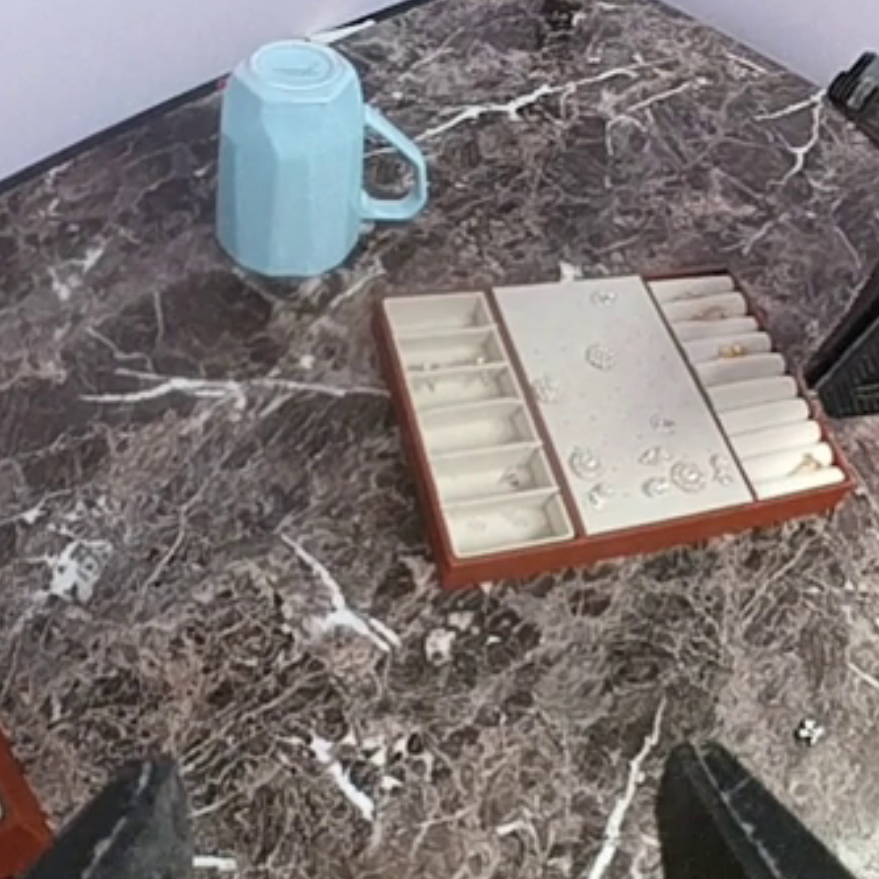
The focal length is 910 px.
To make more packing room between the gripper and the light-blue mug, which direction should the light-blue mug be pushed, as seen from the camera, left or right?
Left
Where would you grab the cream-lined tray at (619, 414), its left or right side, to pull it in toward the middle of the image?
Left
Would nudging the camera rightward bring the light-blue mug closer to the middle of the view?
No
